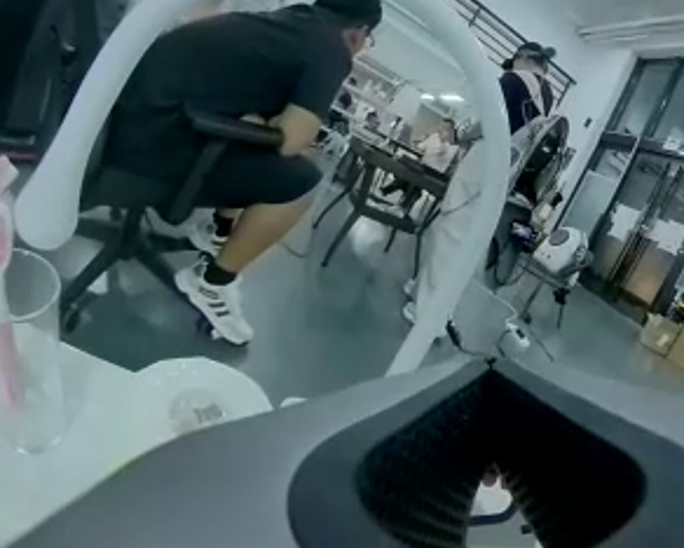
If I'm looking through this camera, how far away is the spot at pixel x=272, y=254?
1.78m.
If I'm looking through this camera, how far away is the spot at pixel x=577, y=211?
4.91m.
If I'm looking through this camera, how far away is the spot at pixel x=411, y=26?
4.60m.
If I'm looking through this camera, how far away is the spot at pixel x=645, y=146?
3.77m.
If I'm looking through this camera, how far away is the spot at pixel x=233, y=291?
1.08m.
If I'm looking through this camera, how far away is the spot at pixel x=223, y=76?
0.76m.
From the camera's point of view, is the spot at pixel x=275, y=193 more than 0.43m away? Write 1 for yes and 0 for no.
1
